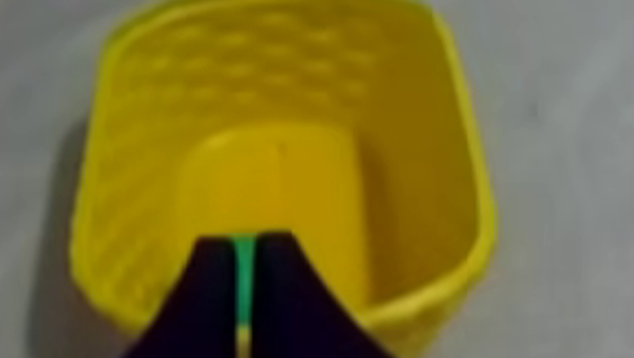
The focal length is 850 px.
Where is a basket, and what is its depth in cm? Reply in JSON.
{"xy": [279, 119], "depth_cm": 56.1}
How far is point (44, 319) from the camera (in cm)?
47.8
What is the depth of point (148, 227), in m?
0.49
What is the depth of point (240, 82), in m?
0.54
